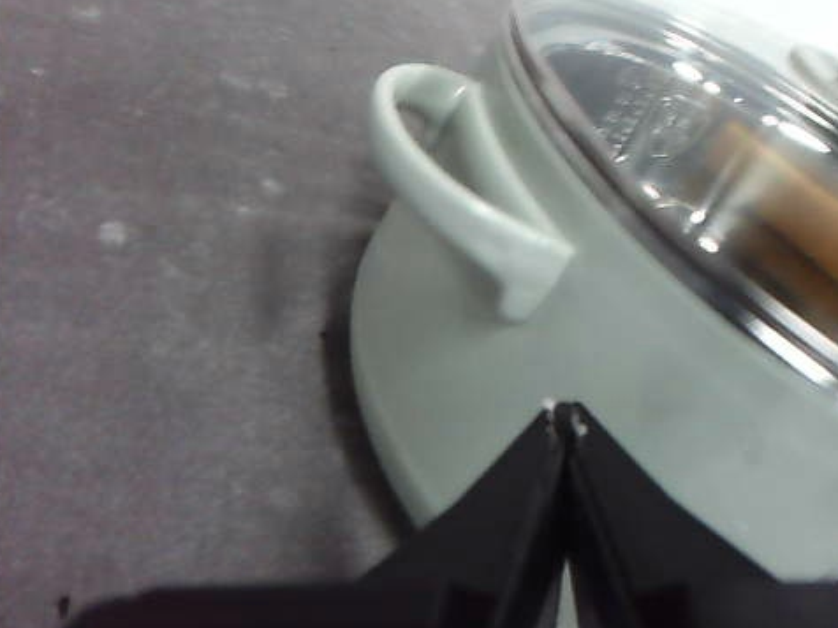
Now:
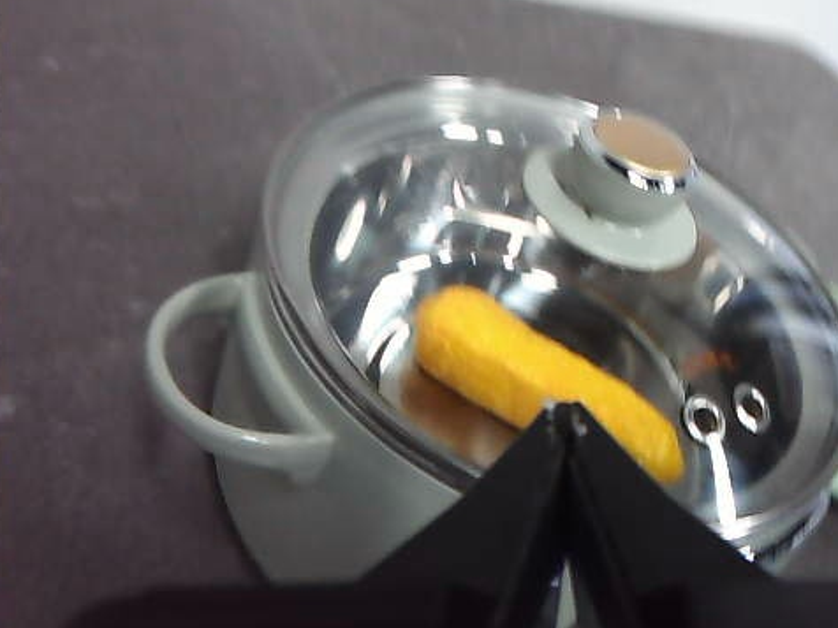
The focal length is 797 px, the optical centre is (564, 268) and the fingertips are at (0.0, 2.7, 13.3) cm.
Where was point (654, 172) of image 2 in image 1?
out of view
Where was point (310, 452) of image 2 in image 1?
[540, 262]
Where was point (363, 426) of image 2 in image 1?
[623, 232]
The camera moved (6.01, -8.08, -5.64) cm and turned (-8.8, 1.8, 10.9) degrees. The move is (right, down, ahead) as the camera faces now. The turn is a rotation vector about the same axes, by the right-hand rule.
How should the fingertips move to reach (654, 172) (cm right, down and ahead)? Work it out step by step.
In image 1: out of view, so can't triangulate
Estimated depth ≈ 27.0 cm
Right of the camera = (x - centre x) * depth / focal length = (654 - 564) * 27.0 / 797 = 3.0 cm
Down from the camera = (y - centre y) * depth / focal length = (172 - 268) * 27.0 / 797 = -3.3 cm
From the fingertips = (right, down, depth) - fingertips = (3.0, -3.3, 27.0) - (0.0, 2.7, 13.3) = (3.0, -6.0, 13.7) cm
Between the fingers? no
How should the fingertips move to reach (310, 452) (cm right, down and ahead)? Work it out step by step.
In image 1: (540, 262)
Lens distortion: small
Corrected for the turn = (540, 262) rotated by (8.8, -1.8, -10.9) degrees = (502, 146)
Disparity in y = 146 - 452 = -306 px
Pixels from centre = 146 - 268 = -122 px
Depth = (focal length * move down - pixels from centre * move ahead) / disparity = (797 * (-8.08) - (-122) * (-5.64)) / (-306) = (-6439.76 - 688.08) / (-306) = -7127.84 / (-306) = 23.3 cm
Right of the camera = (x - centre x) * depth / focal length = (310 - 564) * 23.3 / 797 = -7.4 cm
Down from the camera = (y - centre y) * depth / focal length = (452 - 268) * 23.3 / 797 = 5.4 cm
From the fingertips = (right, down, depth) - fingertips = (-7.4, 5.4, 23.3) - (0.0, 2.7, 13.3) = (-7.4, 2.7, 10.0) cm
Between the fingers? no
